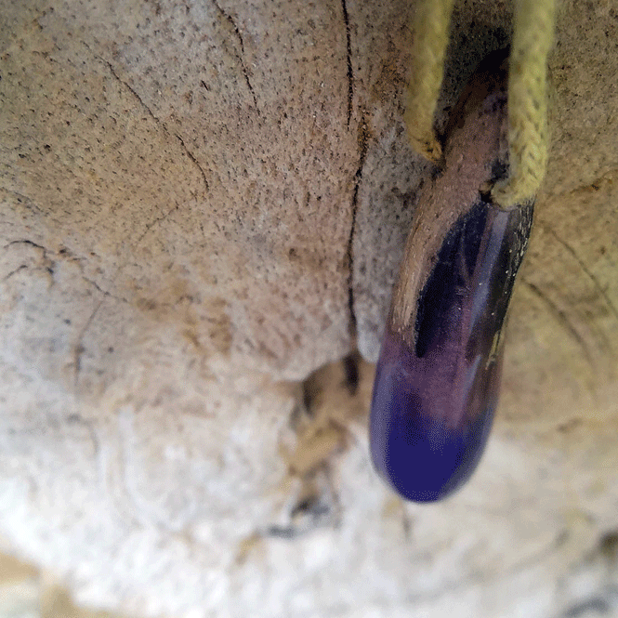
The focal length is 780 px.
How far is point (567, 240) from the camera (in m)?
0.082
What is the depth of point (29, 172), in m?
0.069
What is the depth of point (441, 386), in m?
0.073
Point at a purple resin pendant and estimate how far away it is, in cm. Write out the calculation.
Position in the image: (452, 309)
Edges: (418, 498), (493, 56)
Span in the image = sqrt((493 - 418)^2 + (498 - 56)^2) = 448 px
Actual span: about 4.0 cm
Depth = focal length * actual span / span in the image = 780 * 4.0 / 448 = 7.0 cm
